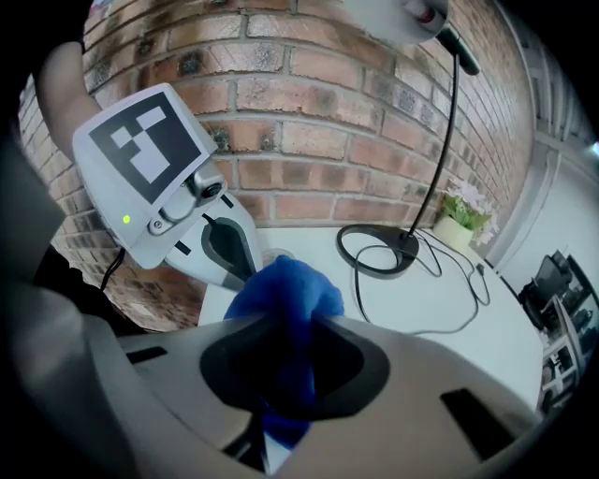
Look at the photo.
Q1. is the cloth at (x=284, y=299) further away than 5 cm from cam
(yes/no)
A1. yes

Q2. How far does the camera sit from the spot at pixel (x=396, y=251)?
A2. roughly 24.6 cm

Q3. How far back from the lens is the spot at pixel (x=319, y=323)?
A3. roughly 8.6 cm

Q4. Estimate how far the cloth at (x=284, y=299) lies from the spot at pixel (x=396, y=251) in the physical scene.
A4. roughly 25.2 cm

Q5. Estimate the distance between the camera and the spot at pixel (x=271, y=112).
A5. roughly 16.2 cm

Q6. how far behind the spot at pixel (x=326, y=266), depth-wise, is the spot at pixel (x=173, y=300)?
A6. roughly 15.8 cm

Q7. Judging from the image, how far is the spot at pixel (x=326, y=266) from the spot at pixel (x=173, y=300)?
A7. roughly 52.9 cm

